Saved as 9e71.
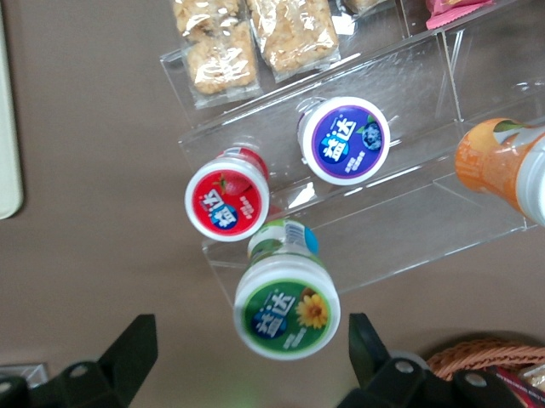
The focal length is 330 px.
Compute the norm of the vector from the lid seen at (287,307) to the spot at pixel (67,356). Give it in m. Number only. 0.443
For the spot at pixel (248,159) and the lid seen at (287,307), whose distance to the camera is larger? spot at pixel (248,159)
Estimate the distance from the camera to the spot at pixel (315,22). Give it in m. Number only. 0.292
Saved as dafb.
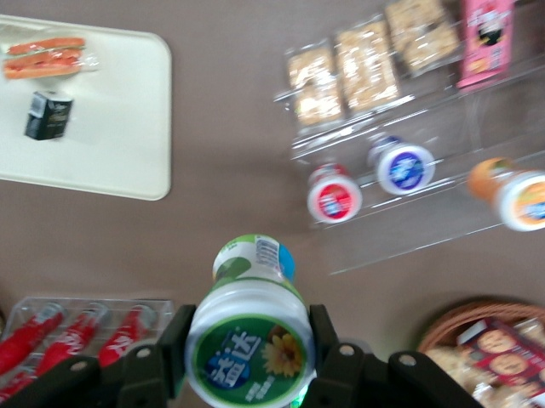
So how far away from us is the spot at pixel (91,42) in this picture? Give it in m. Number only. 0.502
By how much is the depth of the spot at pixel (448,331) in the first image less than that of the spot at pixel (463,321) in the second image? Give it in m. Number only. 0.118
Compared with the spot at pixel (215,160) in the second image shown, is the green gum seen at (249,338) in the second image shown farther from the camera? nope
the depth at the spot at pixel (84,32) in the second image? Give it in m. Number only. 0.498
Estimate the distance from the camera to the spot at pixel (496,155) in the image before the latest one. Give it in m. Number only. 0.185
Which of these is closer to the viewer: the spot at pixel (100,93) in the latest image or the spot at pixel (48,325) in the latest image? spot at pixel (100,93) in the latest image
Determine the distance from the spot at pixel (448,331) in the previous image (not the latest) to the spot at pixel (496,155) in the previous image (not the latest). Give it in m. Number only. 0.342
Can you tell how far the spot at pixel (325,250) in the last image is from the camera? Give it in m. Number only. 0.591
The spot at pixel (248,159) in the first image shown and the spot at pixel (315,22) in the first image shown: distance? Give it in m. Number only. 0.151
